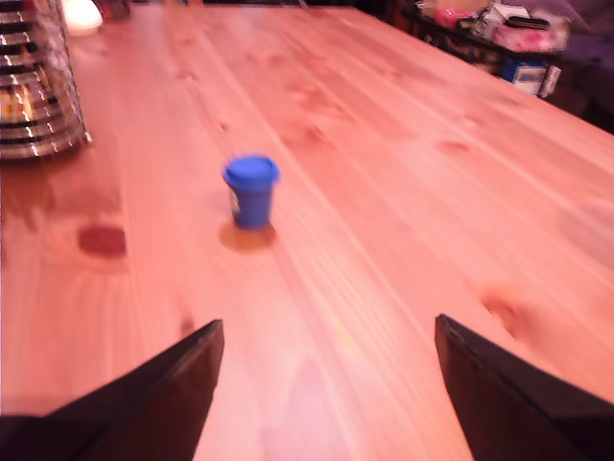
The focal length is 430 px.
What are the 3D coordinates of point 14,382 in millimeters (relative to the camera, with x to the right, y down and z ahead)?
(-128, 65, 188)

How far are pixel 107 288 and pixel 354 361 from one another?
0.138 meters

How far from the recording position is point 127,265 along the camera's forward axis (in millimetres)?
253

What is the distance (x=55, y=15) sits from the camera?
1.006 ft

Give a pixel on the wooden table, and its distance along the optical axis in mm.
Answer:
(403, 192), 347 mm

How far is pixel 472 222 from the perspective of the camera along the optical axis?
0.320 m

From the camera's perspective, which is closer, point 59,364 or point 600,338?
point 59,364

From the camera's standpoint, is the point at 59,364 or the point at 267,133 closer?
the point at 59,364

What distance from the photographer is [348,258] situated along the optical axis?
27.5 centimetres

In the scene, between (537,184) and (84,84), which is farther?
(84,84)

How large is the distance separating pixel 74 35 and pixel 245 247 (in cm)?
53.8

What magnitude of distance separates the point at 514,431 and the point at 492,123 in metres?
0.456

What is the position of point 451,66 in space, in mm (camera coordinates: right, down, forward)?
(211, -250, 652)

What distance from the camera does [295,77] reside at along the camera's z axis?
1.816ft

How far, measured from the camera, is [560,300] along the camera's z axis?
0.261 metres

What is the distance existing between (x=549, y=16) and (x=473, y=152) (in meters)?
2.201

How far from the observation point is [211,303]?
235mm

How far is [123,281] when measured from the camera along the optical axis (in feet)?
0.795
